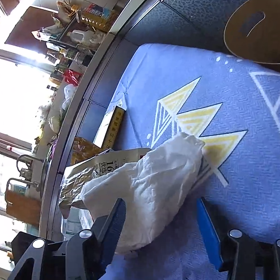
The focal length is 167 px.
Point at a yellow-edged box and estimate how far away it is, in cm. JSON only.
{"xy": [116, 124], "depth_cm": 29.5}
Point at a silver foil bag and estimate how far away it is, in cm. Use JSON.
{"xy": [86, 176], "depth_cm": 17.5}
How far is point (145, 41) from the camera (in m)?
0.64
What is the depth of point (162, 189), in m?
0.13
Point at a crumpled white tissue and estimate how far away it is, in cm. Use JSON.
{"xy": [156, 184], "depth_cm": 13.2}
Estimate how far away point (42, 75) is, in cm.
95.5
